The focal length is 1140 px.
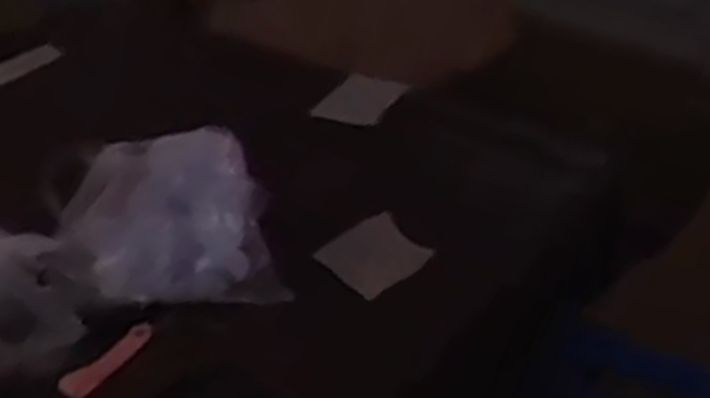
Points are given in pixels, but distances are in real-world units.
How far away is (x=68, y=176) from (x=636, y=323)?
836 mm

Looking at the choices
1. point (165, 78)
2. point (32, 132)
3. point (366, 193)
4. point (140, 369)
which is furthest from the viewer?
point (366, 193)

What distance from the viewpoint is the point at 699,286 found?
5.153 feet

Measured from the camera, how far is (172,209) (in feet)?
3.244

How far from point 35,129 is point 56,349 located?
332mm

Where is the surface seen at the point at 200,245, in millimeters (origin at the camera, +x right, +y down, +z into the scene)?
(-131, 40, 977)

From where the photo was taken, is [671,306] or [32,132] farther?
[671,306]

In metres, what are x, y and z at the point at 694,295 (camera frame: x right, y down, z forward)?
(0.476, 0.135, 1.578)

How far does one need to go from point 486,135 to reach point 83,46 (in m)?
0.487

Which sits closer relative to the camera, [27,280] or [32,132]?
[27,280]

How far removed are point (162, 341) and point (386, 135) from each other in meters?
0.464

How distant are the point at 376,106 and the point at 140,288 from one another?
426 millimetres

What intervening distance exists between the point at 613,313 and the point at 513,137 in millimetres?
415

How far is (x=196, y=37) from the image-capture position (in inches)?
54.11

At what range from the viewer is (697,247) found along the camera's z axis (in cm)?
152.1

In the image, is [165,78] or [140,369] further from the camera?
[165,78]

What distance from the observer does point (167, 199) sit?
990 millimetres

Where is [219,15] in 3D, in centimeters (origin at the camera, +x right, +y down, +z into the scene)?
(-16.5, -22.5, 141.5)

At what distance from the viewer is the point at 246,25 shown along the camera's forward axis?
1451 mm

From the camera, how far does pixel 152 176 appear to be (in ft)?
3.262

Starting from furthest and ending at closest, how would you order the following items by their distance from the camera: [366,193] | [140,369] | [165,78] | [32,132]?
[366,193] > [165,78] > [32,132] > [140,369]

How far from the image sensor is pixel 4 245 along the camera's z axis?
3.211 feet

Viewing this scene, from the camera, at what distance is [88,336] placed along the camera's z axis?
3.130 feet
